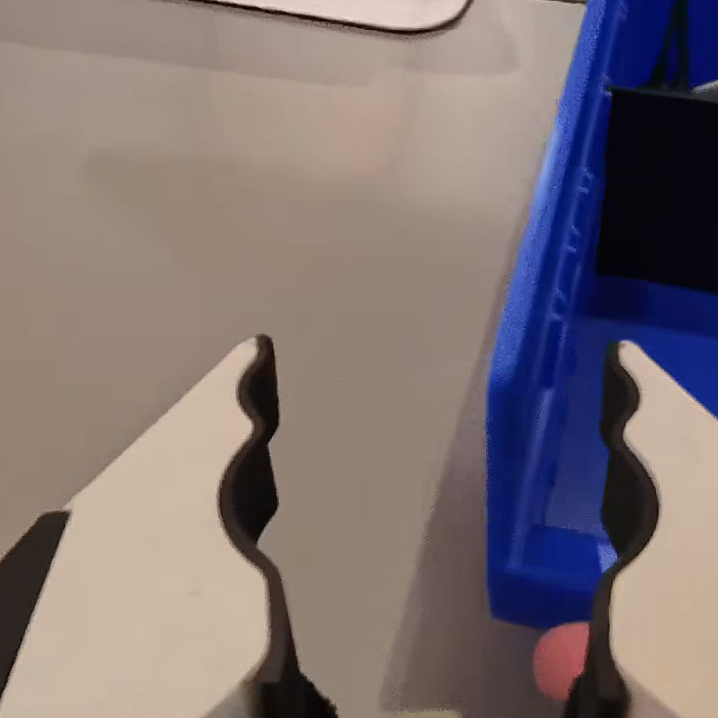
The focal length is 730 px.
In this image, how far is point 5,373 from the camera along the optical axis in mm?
275

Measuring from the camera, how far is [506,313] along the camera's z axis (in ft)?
0.437

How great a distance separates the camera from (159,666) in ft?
0.237

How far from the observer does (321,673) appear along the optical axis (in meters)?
0.193

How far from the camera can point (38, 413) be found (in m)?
0.262

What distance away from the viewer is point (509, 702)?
0.181 meters

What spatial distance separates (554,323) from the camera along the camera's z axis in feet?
0.533

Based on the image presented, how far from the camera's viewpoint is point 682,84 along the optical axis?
29.5 centimetres

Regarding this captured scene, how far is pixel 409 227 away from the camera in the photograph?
1.001 ft
